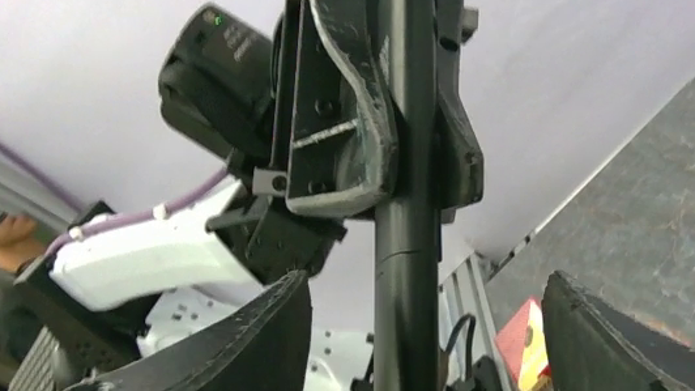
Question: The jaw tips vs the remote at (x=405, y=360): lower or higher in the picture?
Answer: Higher.

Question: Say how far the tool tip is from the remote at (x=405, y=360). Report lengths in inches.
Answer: About 0.9 in.

